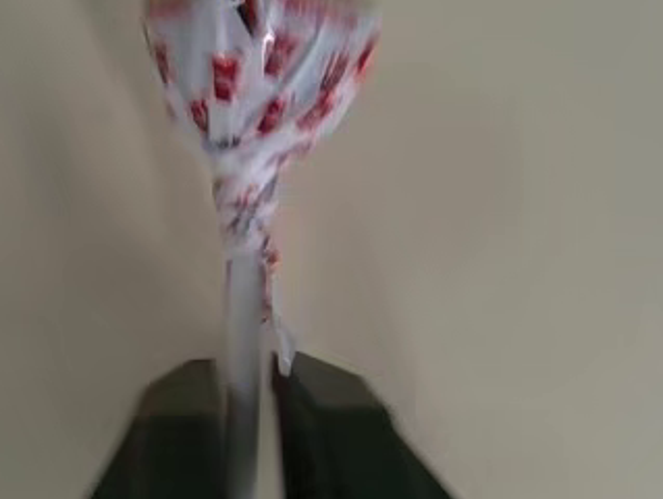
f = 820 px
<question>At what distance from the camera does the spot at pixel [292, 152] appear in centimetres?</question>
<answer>9.2</answer>
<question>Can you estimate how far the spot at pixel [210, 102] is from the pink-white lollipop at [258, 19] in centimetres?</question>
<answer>1.0</answer>
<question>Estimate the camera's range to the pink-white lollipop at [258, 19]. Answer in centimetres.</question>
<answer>8.2</answer>
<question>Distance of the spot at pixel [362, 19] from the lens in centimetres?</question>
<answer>9.1</answer>
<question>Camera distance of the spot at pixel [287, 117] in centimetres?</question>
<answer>8.8</answer>
